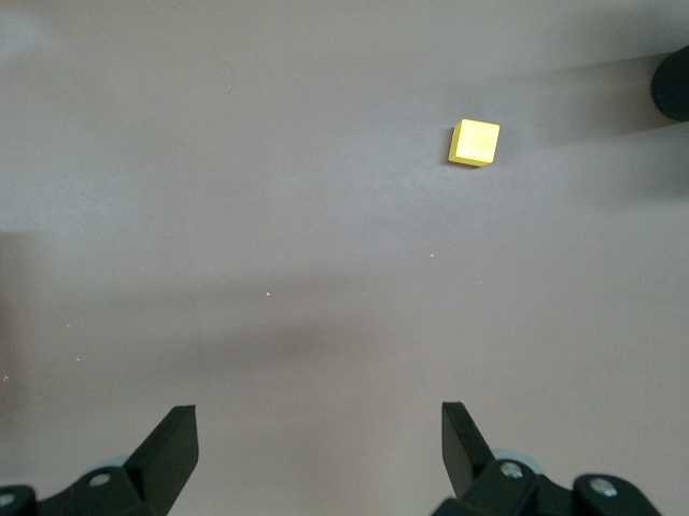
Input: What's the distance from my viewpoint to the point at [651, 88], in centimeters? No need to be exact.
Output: Around 55 cm.
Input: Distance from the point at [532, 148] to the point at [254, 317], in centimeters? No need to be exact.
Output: 46 cm
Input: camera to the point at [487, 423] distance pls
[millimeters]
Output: Somewhere near 625 mm.
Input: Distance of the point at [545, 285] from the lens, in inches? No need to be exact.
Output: Around 23 in.
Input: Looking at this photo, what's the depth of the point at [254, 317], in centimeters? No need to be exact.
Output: The depth is 62 cm.
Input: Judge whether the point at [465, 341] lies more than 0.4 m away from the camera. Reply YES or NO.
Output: YES
